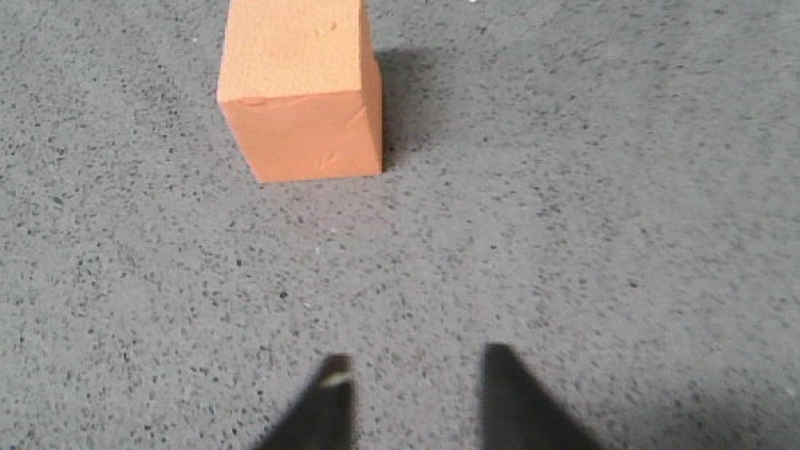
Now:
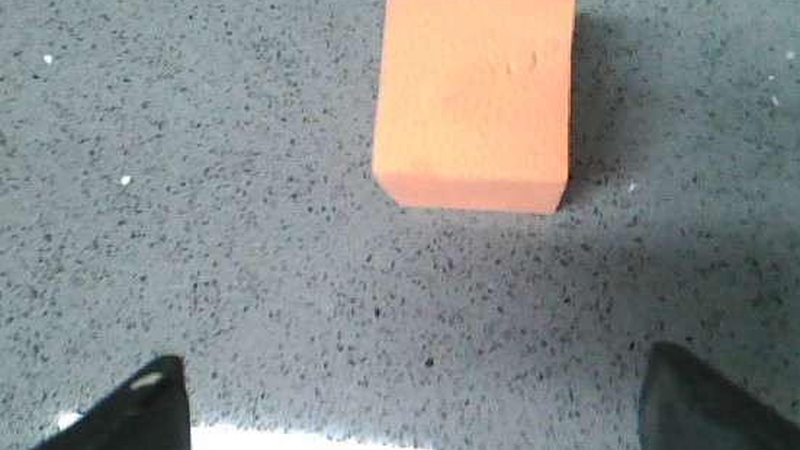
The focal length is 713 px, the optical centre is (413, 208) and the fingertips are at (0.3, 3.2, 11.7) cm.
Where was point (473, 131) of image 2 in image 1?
[291, 68]
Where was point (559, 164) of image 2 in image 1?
[354, 79]
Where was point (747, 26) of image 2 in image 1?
[510, 45]
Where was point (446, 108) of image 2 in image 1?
[272, 57]
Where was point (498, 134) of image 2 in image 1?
[310, 68]
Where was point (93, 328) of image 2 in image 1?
out of view
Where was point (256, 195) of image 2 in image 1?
[138, 190]
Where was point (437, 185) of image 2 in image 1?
[270, 119]
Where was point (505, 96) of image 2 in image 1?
[315, 46]
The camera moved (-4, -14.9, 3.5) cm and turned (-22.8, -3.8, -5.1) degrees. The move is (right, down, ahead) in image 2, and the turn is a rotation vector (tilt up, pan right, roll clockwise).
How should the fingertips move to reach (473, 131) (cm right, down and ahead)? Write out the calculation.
Match in image 1: (291, 68)
Lens distortion: small
Without the rotation = (291, 68) rotated by (22.8, 3.8, 5.1) degrees = (351, -279)
Parallax in y = -279 - 131 = -410 px
Pixels from centre = -279 - 208 = -487 px
Depth = (focal length · move down - pixels from centre · move ahead) / parallax = (713 · (-14.9) - (-487) · 3.5) / (-410) = (-10623.7 - (-1704.5)) / (-410) = -8919.2 / (-410) = 21.8 cm
Right of the camera = (x - centre x) · depth / focal length = (473 - 413) · 21.8 / 713 = 1.8 cm
Down from the camera = (y - centre y) · depth / focal length = (131 - 208) · 21.8 / 713 = -2.4 cm
Offset = (right, down, depth) - fingertips = (1.8, -2.4, 21.8) - (0.3, 3.2, 11.7) = (1.5, -5.6, 10.1) cm
If I closed now, would that point be between the fingertips? no
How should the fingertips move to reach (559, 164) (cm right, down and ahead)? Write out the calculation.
Match in image 1: (354, 79)
Lens distortion: small
Without the rotation = (354, 79) rotated by (22.8, 3.8, 5.1) degrees = (424, -258)
Parallax in y = -258 - 164 = -422 px
Pixels from centre = -258 - 208 = -466 px
Depth = (focal length · move down - pixels from centre · move ahead) / parallax = (713 · (-14.9) - (-466) · 3.5) / (-422) = (-10623.7 - (-1631)) / (-422) = -8992.7 / (-422) = 21.3 cm
Right of the camera = (x - centre x) · depth / focal length = (559 - 413) · 21.3 / 713 = 4.4 cm
Down from the camera = (y - centre y) · depth / focal length = (164 - 208) · 21.3 / 713 = -1.3 cm
Offset = (right, down, depth) - fingertips = (4.4, -1.3, 21.3) - (0.3, 3.2, 11.7) = (4.1, -4.5, 9.6) cm
If I closed now, would that point be between the fingertips? no
